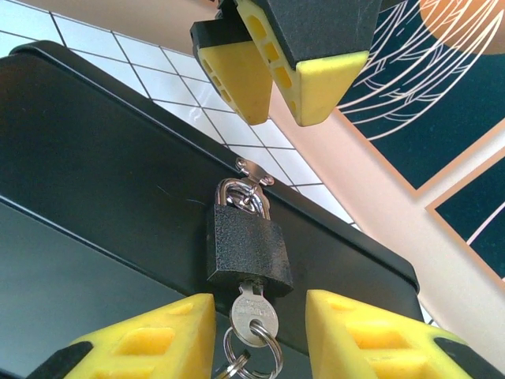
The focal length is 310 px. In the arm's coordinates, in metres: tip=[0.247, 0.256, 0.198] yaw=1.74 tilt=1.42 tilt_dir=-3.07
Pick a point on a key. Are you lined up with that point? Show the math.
Key: pixel (253, 316)
Spot straight below the gripper: (246, 319)
Offset right in the image ≈ 0.002 m
Offset up in the image ≈ 0.002 m
Image right, in the arm's axes = (cos(yaw), sin(yaw)) = (cos(1.74), sin(1.74)) = (-0.168, 0.986)
Image up, in the arm's axes = (-sin(yaw), cos(yaw)) = (-0.986, -0.168)
Move = offset right * image right + offset up * image up = 0.002 * (-0.168, 0.986) + 0.002 * (-0.986, -0.168) = (-0.002, 0.002) m
New position = tip + move = (0.247, 0.256) + (-0.002, 0.002) = (0.245, 0.258) m
Distance to move = sqrt((-0.002)^2 + 0.002^2) = 0.003 m
Lined up (within 0.02 m)? 0.003 < 0.02, so yes
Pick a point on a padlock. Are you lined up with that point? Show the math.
Padlock: pixel (248, 249)
Spot straight below the gripper: (246, 319)
Offset right in the image ≈ -0.004 m
Offset up in the image ≈ 0.023 m
Image right, in the arm's axes = (cos(yaw), sin(yaw)) = (cos(1.74), sin(1.74)) = (-0.168, 0.986)
Image up, in the arm's axes = (-sin(yaw), cos(yaw)) = (-0.986, -0.168)
Move = offset right * image right + offset up * image up = -0.004 * (-0.168, 0.986) + 0.023 * (-0.986, -0.168) = (-0.022, -0.008) m
New position = tip + move = (0.247, 0.256) + (-0.022, -0.008) = (0.225, 0.248) m
Distance to move = sqrt((-0.022)^2 + (-0.008)^2) = 0.023 m
Lined up (within 0.02 m)? 0.023 >= 0.02, so no
